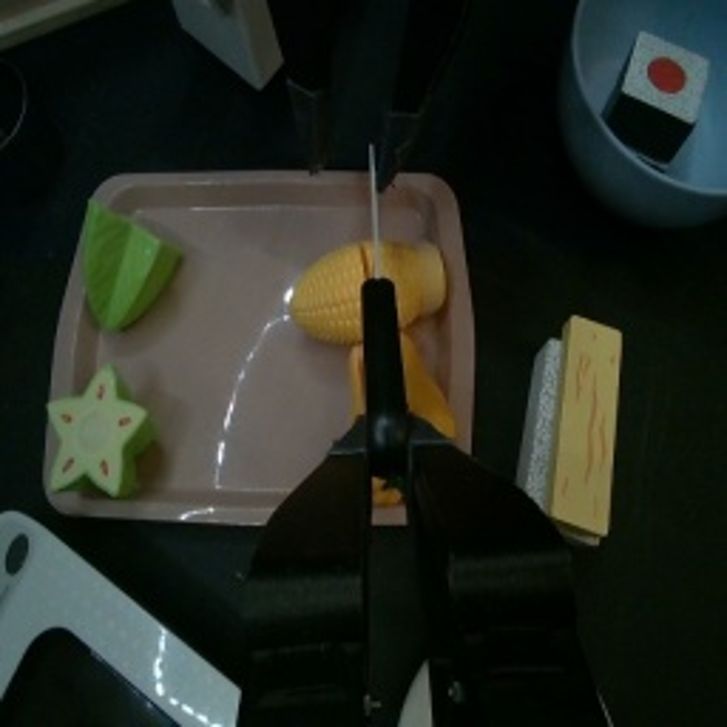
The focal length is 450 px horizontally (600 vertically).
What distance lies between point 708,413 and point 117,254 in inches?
12.36

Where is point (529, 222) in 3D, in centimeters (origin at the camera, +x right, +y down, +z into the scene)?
(9.7, -6.4, 26.0)

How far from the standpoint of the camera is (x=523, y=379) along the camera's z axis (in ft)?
0.79

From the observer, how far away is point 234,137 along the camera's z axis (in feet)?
0.90

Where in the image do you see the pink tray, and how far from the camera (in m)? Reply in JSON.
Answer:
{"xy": [200, 228], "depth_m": 0.260}

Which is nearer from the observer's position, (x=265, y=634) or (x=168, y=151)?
(x=265, y=634)

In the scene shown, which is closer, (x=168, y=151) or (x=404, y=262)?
(x=404, y=262)

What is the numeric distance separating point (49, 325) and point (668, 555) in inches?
13.54

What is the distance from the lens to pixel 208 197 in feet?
0.85

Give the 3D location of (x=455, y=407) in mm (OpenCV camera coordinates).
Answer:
(46, 15, 226)

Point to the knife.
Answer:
(384, 342)

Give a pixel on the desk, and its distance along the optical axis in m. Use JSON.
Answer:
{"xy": [171, 86], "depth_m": 0.285}

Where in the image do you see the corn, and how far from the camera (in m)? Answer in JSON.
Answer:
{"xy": [347, 285], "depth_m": 0.211}

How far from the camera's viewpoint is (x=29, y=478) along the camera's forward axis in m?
0.23

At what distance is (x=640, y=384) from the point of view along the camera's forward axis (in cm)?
23.9

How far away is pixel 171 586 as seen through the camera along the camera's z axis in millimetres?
219

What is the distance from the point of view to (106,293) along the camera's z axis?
22.7cm

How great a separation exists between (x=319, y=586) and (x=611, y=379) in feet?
0.61

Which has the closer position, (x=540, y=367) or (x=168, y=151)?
(x=540, y=367)

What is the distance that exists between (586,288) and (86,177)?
30.2 centimetres

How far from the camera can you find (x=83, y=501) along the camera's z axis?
21.6 centimetres
